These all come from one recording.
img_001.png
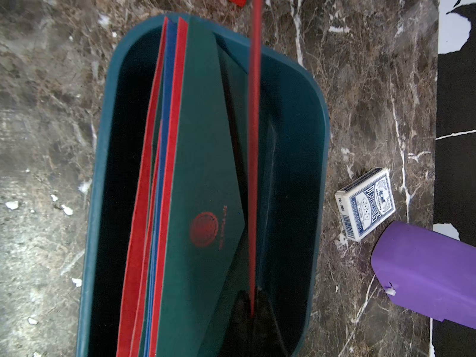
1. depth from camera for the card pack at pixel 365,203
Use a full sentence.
Judging by eye, the card pack at pixel 365,203 is 261 millimeters from the camera.
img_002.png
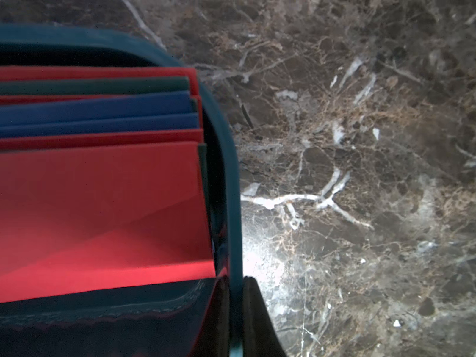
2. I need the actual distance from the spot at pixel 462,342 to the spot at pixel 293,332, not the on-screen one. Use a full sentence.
The real-world distance between the spot at pixel 462,342 and the spot at pixel 293,332 is approximately 164 millimeters.
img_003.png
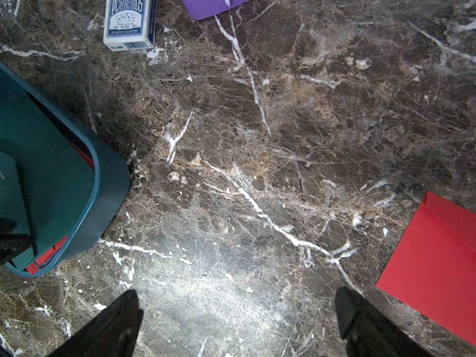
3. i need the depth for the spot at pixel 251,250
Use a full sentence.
From the lens, the spot at pixel 251,250 is about 241 millimeters away.
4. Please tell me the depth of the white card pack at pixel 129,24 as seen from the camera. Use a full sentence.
The z-distance from the camera to the white card pack at pixel 129,24 is 267 millimeters.
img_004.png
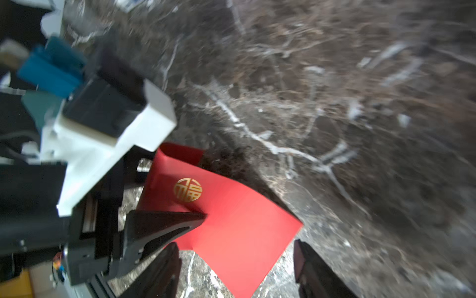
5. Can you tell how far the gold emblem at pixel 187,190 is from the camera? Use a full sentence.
The image puts the gold emblem at pixel 187,190 at a depth of 157 millimeters.
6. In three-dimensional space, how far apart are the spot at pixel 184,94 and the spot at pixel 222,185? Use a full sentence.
Measured in 3D, the distance from the spot at pixel 184,94 to the spot at pixel 222,185 is 134 millimeters.
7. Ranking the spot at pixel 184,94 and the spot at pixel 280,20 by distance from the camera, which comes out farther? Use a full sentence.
Of the spot at pixel 184,94 and the spot at pixel 280,20, the one sitting further away is the spot at pixel 184,94.
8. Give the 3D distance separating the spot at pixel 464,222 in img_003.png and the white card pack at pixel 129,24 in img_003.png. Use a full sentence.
The actual distance between the spot at pixel 464,222 in img_003.png and the white card pack at pixel 129,24 in img_003.png is close to 445 millimeters.
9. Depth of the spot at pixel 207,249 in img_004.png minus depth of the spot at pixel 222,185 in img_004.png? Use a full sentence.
The range offset of the spot at pixel 207,249 in img_004.png beyond the spot at pixel 222,185 in img_004.png is 32 millimeters.
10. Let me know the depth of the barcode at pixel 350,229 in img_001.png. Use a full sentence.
From where the picture was taken, the barcode at pixel 350,229 in img_001.png is about 262 millimeters away.
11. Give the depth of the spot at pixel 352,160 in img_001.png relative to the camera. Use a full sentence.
The distance from the camera to the spot at pixel 352,160 in img_001.png is 277 millimeters.
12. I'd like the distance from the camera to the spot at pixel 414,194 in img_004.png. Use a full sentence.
The distance from the camera to the spot at pixel 414,194 in img_004.png is 117 millimeters.
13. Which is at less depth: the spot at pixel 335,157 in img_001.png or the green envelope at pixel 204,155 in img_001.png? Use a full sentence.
Between the spot at pixel 335,157 in img_001.png and the green envelope at pixel 204,155 in img_001.png, the one that comes first in depth is the green envelope at pixel 204,155 in img_001.png.
